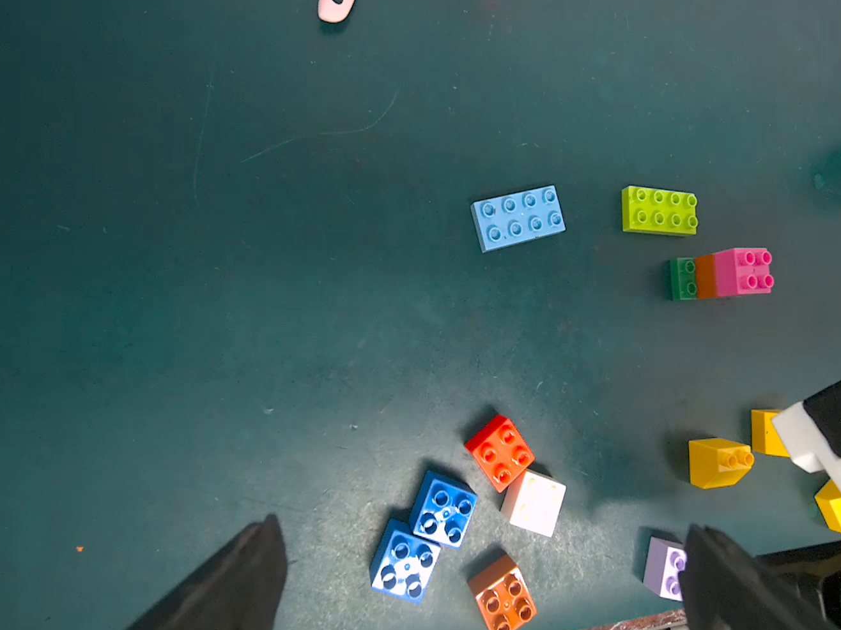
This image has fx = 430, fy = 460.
Reading the scene right to left like a line of text, which comes first, the pink brick near (744, 270) or the light-blue brick near (517, 217)?
The pink brick
Suppose the photo fades out column by column, beginning on the right. Is the lime brick near (659, 210) gone before the middle of the picture?
Yes
If the light-blue brick near (517, 217) stays put and the pink brick near (744, 270) is nudged so they separate, which way is the pink brick near (744, 270) nudged, left or right, as the camera sees it?
Right
